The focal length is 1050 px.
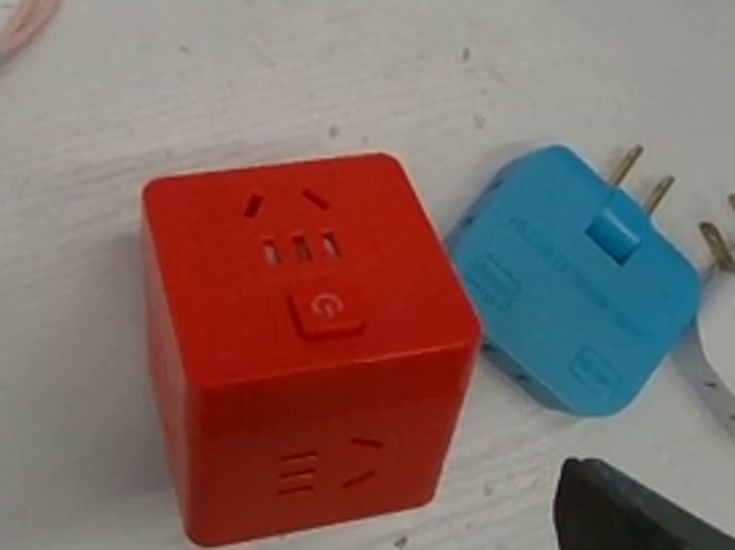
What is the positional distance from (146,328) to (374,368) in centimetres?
7.5

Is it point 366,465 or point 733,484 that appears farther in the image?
point 733,484

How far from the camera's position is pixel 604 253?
283 mm

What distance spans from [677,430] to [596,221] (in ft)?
0.224

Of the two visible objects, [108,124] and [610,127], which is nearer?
[108,124]

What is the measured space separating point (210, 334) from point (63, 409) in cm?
8.0

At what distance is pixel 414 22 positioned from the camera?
0.947ft

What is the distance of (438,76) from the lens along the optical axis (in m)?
0.290

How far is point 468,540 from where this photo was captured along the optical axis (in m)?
0.284

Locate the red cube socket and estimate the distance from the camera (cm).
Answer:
[307,347], 19.5 cm

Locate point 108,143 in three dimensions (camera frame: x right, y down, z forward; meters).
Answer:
(-0.066, -0.033, 0.263)

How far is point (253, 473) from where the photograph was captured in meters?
0.210

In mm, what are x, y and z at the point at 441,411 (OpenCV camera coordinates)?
(15, 28, 214)

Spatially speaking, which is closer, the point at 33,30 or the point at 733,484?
the point at 33,30

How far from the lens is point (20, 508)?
25.1 cm

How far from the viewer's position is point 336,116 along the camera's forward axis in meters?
0.281

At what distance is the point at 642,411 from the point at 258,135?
13.4cm

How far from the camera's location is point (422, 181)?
0.286m
